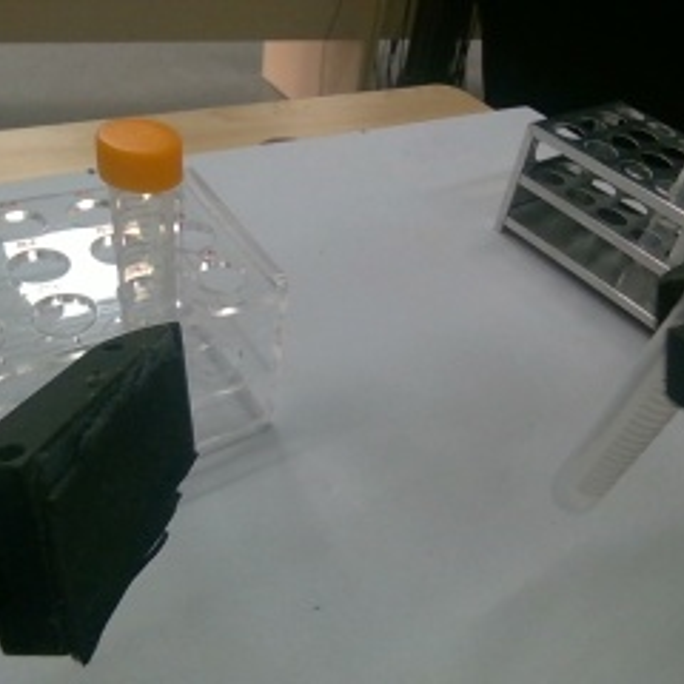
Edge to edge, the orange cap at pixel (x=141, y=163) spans 0.019 m.
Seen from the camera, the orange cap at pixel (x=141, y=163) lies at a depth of 0.152 m.
